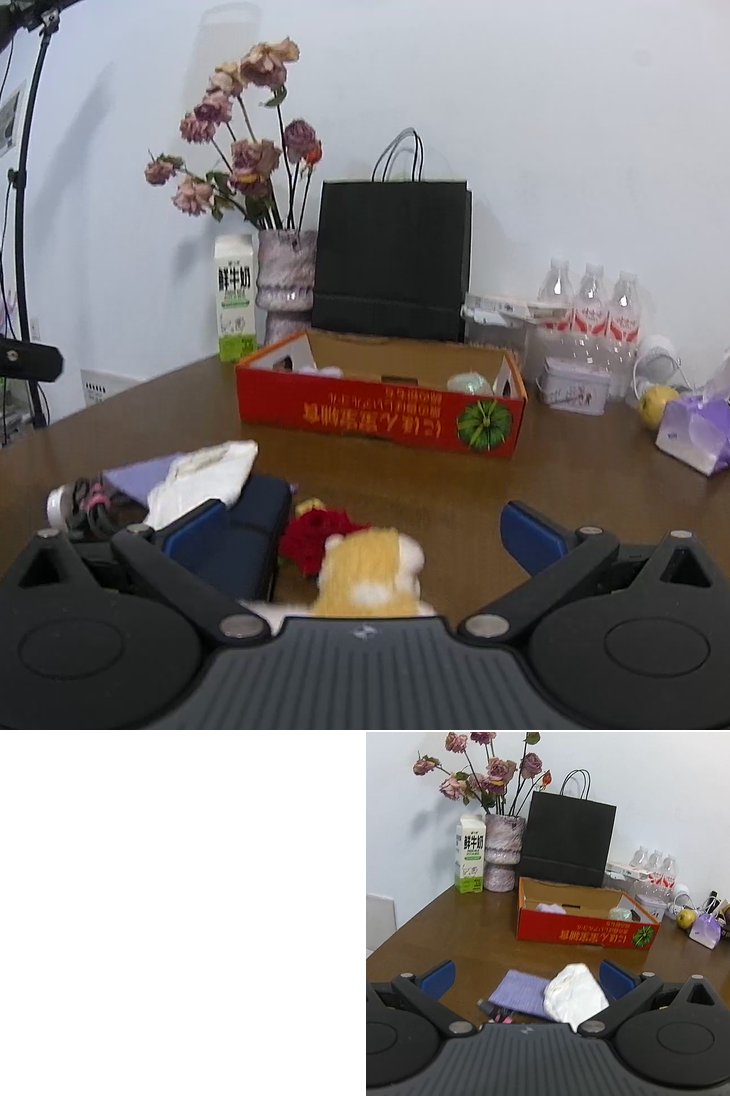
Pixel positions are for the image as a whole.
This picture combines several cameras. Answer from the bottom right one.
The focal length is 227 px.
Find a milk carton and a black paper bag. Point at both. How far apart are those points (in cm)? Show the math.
Milk carton: pixel (469, 855), depth ≈ 62.5 cm
Black paper bag: pixel (568, 840), depth ≈ 63.2 cm
Offset across the image ≈ 28.8 cm
Depth offset = 63.2 - 62.5 = 0.7 cm
Distance = √(offset across the image² + depth offset²) = √(28.8² + 0.7²) = 28.8 cm
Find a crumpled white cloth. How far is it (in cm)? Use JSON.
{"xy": [574, 995], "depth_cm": 26.9}
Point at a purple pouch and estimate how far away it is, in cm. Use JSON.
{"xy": [520, 993], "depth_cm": 30.3}
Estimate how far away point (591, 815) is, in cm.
59.6
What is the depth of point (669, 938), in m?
0.558
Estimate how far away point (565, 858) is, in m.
0.650
